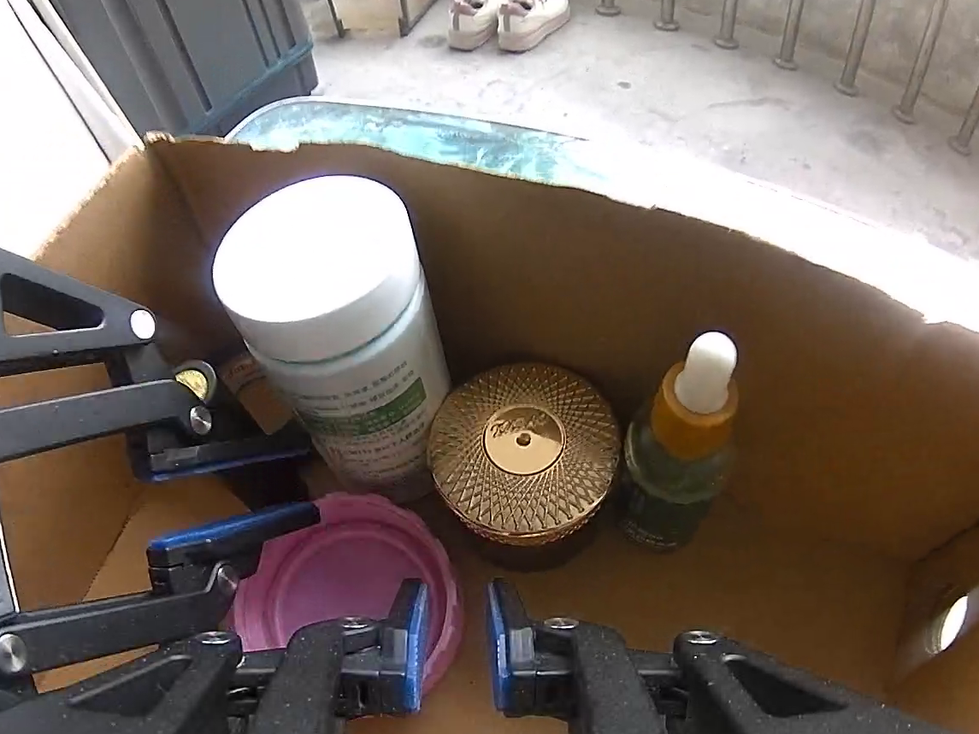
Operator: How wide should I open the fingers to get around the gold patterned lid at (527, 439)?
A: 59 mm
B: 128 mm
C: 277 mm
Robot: A: 59 mm
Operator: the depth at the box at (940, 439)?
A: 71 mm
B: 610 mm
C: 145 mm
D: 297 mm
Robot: C: 145 mm
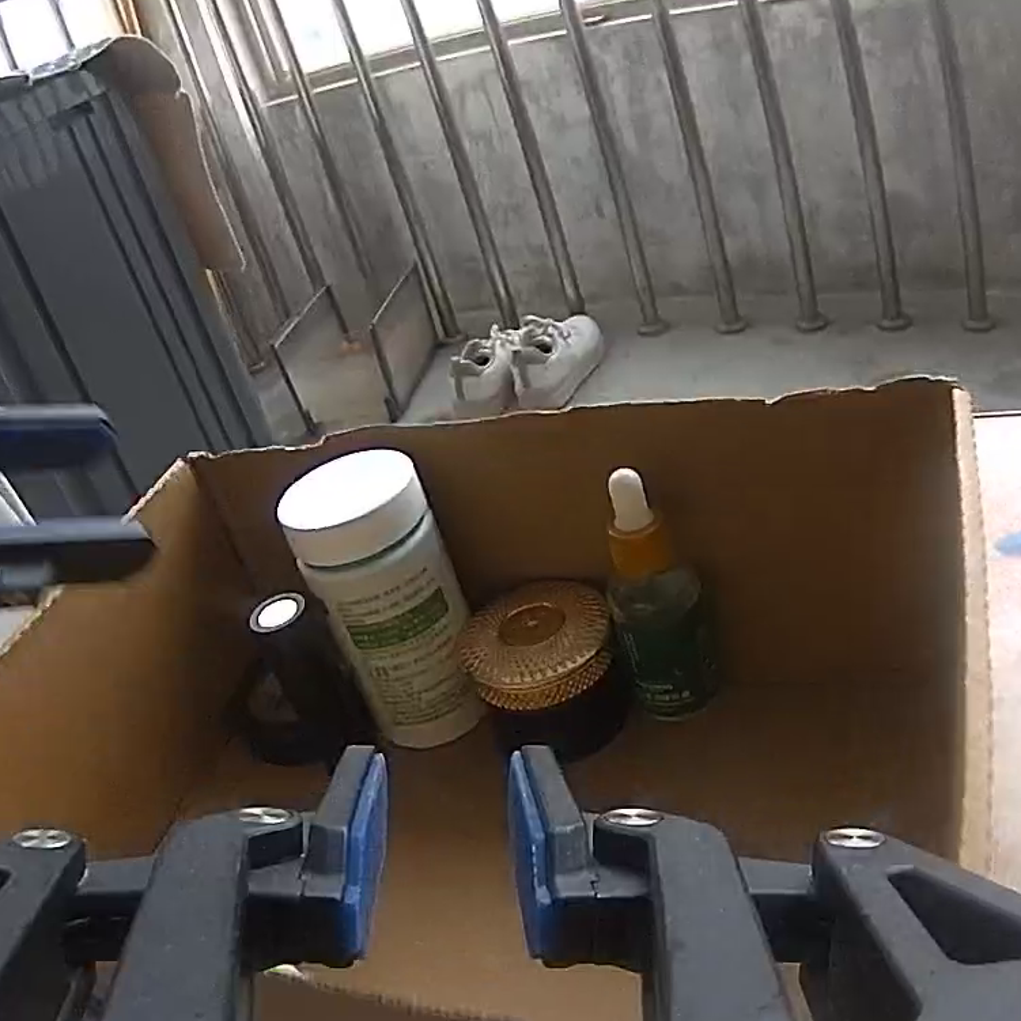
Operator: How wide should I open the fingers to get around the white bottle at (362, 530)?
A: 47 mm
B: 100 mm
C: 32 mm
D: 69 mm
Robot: A: 47 mm
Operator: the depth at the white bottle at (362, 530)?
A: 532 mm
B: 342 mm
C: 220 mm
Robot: B: 342 mm
